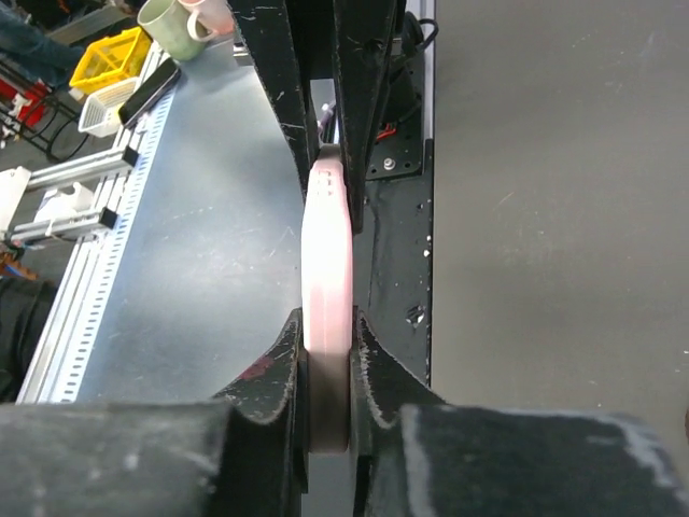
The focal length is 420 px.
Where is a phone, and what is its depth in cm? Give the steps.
Position in the image: (166, 75)
Opposite edges: (121, 120), (177, 65)
Span in the image = sqrt((177 - 121)^2 + (120 - 65)^2) = 78 px
True span: about 14.5 cm
Distance = focal length * true span / span in the image = 420 * 14.5 / 78 = 78.1 cm
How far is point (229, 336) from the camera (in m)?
0.49
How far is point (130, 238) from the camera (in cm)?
63.5
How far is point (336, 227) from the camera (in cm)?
10.8
